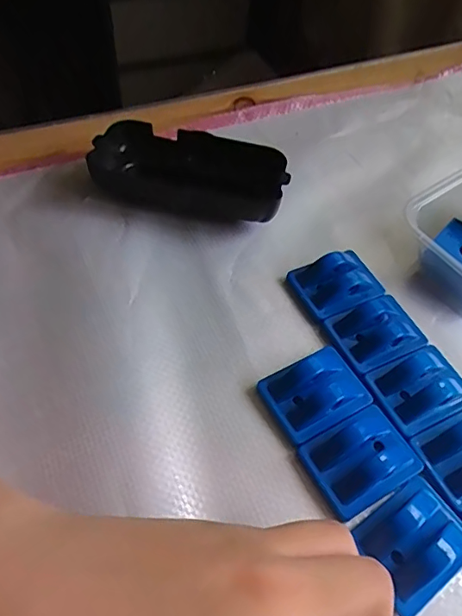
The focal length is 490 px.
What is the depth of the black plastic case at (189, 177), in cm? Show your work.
Edges: (86, 155), (282, 193)
Real span ≈ 11.9 cm
Apparent span = √((282 - 86)² + (193 - 155)²) = 200 px
Depth = focal length × real span / apparent span = 490 × 11.9 / 200 = 29.2 cm
